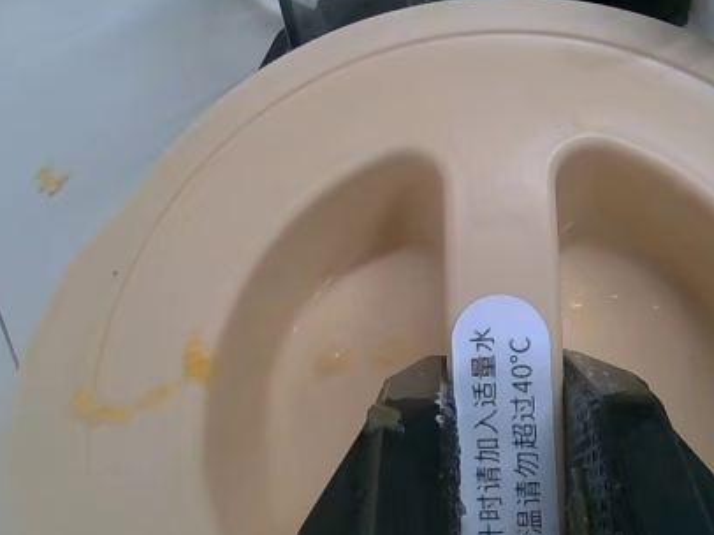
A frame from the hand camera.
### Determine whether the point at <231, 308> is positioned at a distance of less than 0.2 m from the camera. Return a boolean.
true

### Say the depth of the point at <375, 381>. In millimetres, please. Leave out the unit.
116

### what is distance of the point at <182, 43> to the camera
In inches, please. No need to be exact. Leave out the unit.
14

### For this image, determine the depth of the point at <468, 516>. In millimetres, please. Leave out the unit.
85

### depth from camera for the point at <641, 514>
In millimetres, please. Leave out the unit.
61

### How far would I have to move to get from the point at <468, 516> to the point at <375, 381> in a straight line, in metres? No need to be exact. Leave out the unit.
0.04

